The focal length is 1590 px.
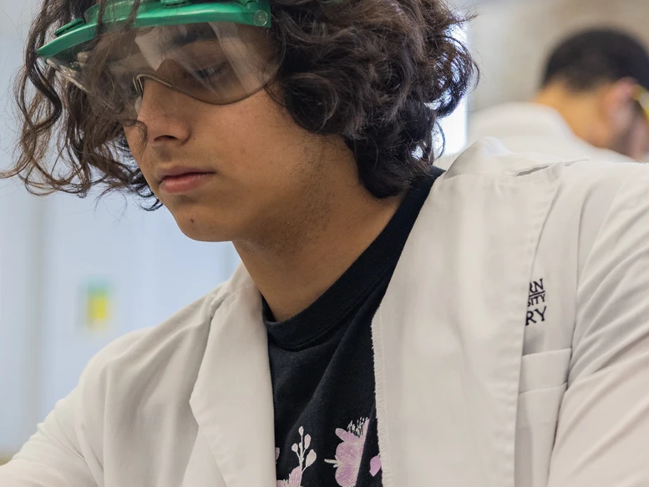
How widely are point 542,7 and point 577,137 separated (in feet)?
9.39

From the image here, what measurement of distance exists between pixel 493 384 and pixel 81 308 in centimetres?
635

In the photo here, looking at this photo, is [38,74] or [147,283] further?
[147,283]

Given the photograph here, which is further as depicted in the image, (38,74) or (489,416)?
(38,74)

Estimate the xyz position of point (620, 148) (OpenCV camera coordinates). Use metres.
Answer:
(0.75, -0.24, 4.14)

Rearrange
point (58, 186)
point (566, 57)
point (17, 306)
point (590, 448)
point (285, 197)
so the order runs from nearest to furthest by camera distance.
point (590, 448)
point (285, 197)
point (58, 186)
point (566, 57)
point (17, 306)

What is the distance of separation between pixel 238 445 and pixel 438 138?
0.40 metres

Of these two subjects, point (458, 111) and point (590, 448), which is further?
point (458, 111)

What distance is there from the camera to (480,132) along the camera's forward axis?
4.45m

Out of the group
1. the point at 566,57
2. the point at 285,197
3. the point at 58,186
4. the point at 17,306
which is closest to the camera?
the point at 285,197

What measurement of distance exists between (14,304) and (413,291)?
626 cm

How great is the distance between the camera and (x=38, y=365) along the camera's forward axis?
7442mm

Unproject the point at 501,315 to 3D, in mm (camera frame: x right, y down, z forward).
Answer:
(143, 58, 1308)

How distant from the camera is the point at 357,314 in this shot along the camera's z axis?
1423 millimetres

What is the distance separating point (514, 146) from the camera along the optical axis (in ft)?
11.7

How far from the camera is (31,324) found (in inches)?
295

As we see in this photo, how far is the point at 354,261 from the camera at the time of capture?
1.45 meters

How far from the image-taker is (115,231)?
24.9ft

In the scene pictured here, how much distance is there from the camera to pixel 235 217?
4.48 ft

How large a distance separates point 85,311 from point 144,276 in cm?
34

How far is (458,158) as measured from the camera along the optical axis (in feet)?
4.92

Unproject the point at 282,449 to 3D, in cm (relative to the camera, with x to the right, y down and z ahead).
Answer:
(-4, 18, 142)

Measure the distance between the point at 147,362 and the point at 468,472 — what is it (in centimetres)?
38
